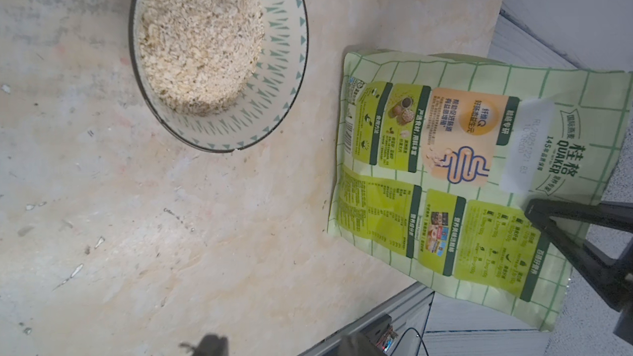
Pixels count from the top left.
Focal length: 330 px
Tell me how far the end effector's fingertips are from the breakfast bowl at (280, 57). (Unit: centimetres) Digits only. 17.3
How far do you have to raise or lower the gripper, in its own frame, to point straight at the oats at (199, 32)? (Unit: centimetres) up 6.2
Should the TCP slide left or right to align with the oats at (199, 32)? left
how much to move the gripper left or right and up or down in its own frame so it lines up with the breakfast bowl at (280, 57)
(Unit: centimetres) right 0.6, up 4.1
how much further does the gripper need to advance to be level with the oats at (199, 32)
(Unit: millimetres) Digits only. 128
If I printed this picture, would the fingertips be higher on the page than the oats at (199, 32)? no
